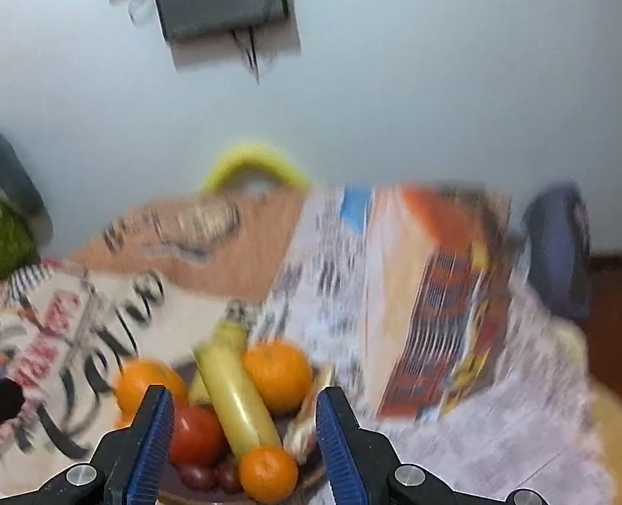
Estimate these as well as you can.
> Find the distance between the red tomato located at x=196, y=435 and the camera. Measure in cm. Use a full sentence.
The red tomato located at x=196, y=435 appears at a camera distance of 26.0 centimeters.
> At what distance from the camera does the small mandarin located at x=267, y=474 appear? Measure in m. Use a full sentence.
From the viewpoint of this photo, the small mandarin located at x=267, y=474 is 0.226 meters away.
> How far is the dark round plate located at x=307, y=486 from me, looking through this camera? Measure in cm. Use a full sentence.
The camera sees the dark round plate located at x=307, y=486 at a depth of 26.0 centimeters.
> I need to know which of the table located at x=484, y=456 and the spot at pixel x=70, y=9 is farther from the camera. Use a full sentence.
Comparing the table located at x=484, y=456 with the spot at pixel x=70, y=9, the object at greater depth is the spot at pixel x=70, y=9.
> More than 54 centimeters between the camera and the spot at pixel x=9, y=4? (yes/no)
Yes.
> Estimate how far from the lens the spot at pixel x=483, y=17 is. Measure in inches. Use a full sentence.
The range from the camera to the spot at pixel x=483, y=17 is 42.4 inches.
